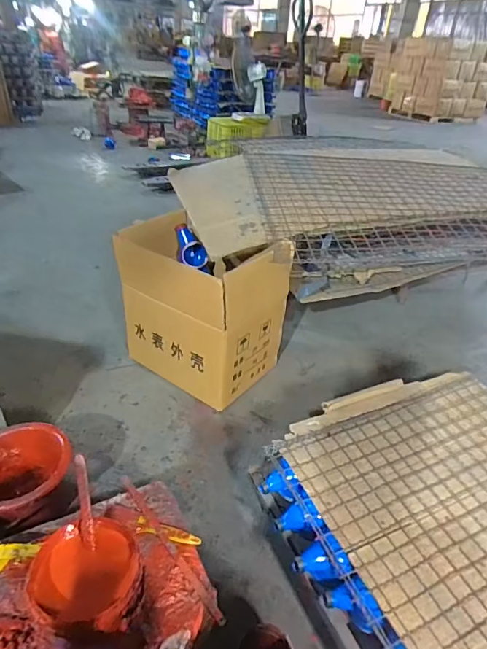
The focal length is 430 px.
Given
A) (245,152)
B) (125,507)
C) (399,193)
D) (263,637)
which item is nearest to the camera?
(263,637)

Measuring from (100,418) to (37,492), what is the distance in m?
0.465

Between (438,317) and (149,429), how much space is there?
1.371 metres

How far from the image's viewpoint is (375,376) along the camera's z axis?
1590 millimetres

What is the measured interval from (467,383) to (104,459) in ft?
3.285

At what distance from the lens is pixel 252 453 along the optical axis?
1.229m

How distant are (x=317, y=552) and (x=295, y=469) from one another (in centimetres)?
15.9

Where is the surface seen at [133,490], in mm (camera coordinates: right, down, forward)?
(-217, 326, 851)

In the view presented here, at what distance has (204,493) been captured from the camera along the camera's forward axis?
1102 mm

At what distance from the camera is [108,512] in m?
0.804

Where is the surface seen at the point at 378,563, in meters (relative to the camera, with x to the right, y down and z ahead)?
(0.231, 0.409, 0.742)

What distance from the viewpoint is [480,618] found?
683mm

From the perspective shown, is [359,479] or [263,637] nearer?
[263,637]

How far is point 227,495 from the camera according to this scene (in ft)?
3.564

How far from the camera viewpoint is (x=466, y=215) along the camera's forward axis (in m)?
1.505

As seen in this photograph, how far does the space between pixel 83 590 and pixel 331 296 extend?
1349 mm

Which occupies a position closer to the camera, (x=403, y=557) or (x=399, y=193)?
(x=403, y=557)

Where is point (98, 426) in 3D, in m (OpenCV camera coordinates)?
(-0.449, 0.316, 1.335)

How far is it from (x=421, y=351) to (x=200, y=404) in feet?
2.991

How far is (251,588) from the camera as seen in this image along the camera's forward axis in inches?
35.26

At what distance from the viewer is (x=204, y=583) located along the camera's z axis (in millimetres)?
706

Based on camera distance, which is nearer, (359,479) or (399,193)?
(359,479)

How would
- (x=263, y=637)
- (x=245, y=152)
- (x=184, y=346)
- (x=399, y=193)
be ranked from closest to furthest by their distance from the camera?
(x=263, y=637) < (x=184, y=346) < (x=399, y=193) < (x=245, y=152)
